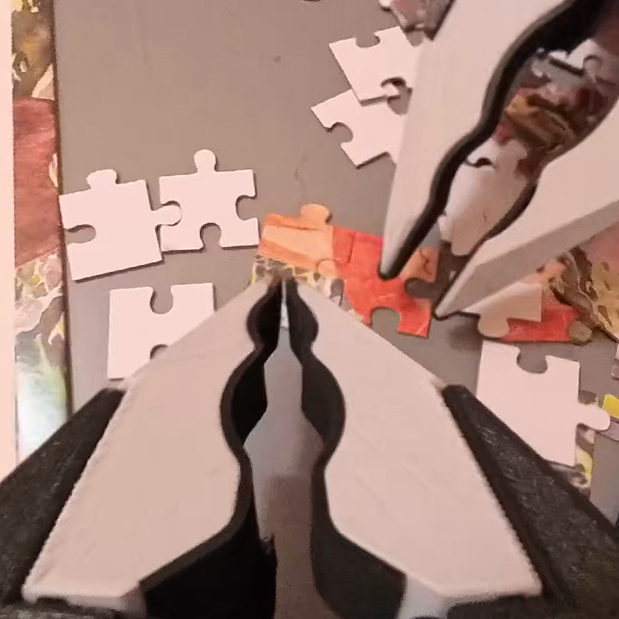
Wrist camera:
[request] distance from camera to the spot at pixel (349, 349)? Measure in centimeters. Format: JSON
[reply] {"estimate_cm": 10.5}
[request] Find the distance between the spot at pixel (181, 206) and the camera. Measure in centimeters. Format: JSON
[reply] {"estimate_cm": 19.4}
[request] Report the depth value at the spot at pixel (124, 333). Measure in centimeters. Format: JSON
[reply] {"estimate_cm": 17.5}
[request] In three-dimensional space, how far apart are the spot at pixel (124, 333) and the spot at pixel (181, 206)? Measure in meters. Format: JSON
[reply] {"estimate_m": 0.050}
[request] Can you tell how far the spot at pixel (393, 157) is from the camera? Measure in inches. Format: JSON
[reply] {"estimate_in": 8.2}
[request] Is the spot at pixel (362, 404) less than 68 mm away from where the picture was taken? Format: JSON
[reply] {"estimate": false}
